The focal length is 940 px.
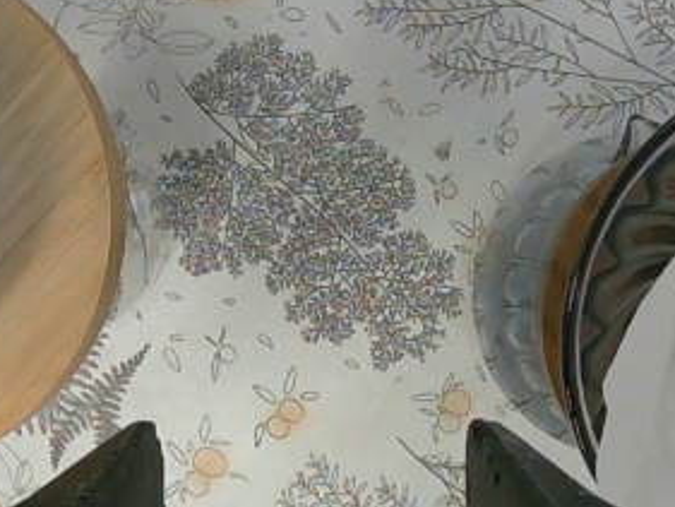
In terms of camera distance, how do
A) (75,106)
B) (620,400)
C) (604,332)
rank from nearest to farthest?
(620,400) < (604,332) < (75,106)

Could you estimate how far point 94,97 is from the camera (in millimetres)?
209

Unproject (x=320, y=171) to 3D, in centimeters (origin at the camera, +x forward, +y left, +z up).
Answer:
(34.6, 0.6, 2.9)

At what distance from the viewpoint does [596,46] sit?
33.9cm

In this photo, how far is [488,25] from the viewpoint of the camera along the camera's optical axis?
342 millimetres

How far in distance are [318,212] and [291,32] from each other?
0.07 metres

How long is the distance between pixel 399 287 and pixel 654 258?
0.17 meters

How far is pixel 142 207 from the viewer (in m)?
0.35

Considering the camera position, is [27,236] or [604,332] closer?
[604,332]

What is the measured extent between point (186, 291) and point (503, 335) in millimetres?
118

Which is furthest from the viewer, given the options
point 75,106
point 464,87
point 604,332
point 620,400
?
point 464,87

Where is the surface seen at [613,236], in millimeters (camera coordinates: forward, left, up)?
(182, -53, 3)

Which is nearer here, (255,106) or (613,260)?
(613,260)

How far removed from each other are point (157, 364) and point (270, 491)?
0.06m

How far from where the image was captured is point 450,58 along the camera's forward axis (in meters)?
0.34

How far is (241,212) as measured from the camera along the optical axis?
34.7cm

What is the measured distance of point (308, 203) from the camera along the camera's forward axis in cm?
34.6

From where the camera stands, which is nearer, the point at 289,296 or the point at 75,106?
the point at 75,106

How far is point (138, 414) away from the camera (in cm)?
35.1

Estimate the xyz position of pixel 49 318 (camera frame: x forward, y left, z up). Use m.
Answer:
(0.206, 0.064, -0.014)

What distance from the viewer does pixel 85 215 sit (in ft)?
0.67

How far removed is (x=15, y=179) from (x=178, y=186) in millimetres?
144

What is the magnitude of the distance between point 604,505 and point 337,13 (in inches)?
10.56
